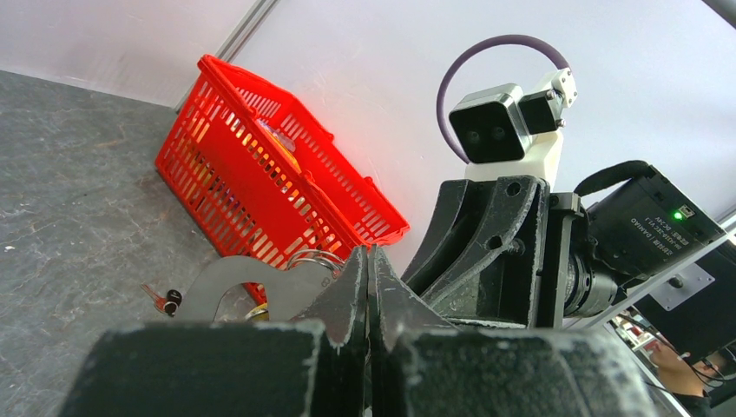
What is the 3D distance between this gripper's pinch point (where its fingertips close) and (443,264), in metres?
0.06

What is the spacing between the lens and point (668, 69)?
2.309 feet

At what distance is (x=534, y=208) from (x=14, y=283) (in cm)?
52.6

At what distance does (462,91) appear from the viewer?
0.81 m

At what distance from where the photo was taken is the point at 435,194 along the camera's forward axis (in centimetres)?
84.9

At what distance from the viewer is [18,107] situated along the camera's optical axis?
581 mm

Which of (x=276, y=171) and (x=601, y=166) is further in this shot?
(x=601, y=166)

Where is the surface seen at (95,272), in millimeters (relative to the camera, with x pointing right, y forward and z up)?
(-362, 481, -82)

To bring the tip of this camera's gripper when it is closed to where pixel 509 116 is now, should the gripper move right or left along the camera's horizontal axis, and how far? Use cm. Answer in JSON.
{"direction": "right", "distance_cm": 8.0}

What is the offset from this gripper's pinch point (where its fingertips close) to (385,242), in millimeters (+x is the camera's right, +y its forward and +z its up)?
(22, 503, -39)

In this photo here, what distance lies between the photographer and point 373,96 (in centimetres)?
86.8

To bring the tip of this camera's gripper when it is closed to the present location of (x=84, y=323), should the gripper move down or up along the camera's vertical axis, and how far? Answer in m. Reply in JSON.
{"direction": "down", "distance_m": 0.113}

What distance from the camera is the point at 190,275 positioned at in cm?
60.0

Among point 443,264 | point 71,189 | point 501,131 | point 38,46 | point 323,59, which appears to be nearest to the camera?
point 443,264

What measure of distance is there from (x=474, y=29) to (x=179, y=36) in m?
0.64

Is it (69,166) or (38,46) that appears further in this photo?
(38,46)

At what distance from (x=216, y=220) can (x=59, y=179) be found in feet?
0.75

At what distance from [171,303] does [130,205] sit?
0.19 metres

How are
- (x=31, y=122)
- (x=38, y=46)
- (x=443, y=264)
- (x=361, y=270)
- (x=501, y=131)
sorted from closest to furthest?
(x=361, y=270)
(x=443, y=264)
(x=501, y=131)
(x=31, y=122)
(x=38, y=46)

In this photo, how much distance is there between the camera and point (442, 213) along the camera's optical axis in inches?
8.70

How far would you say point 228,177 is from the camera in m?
0.65

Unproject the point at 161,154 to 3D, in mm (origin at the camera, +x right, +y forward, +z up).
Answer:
(-405, 708, 105)

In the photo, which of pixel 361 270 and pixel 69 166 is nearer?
pixel 361 270

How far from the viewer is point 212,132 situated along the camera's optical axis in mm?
648

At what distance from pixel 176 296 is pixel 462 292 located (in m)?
0.50

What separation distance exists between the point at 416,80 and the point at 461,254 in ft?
2.35

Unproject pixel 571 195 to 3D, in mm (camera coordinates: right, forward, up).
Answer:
(102, 193, 7)
